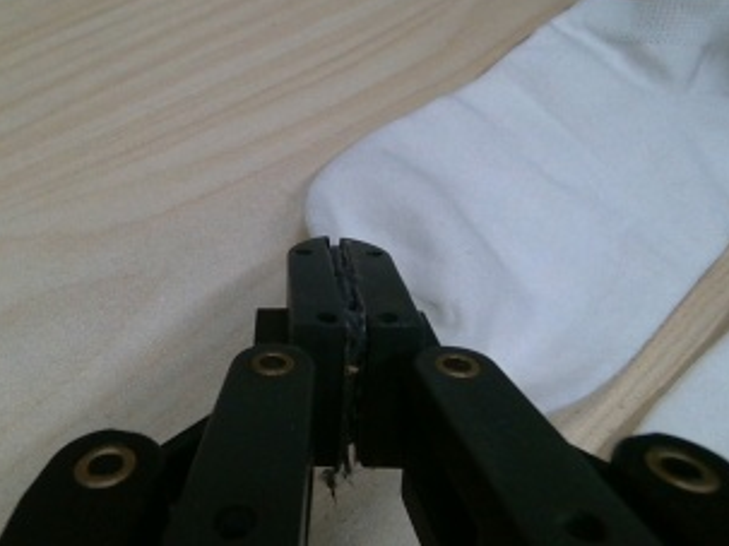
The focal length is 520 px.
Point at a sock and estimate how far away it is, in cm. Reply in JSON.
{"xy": [554, 196], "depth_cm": 14.3}
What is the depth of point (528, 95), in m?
0.160
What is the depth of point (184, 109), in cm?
14.2
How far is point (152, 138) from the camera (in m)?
0.136
